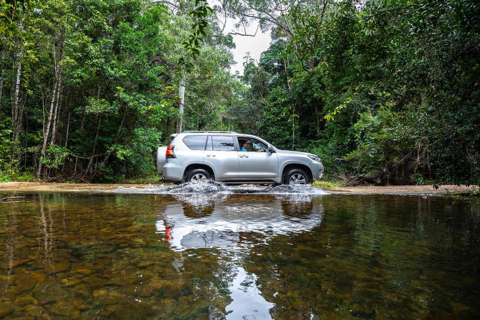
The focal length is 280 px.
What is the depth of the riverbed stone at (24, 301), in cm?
159.1
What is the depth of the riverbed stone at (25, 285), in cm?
180.0
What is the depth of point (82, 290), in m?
1.729
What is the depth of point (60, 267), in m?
2.084
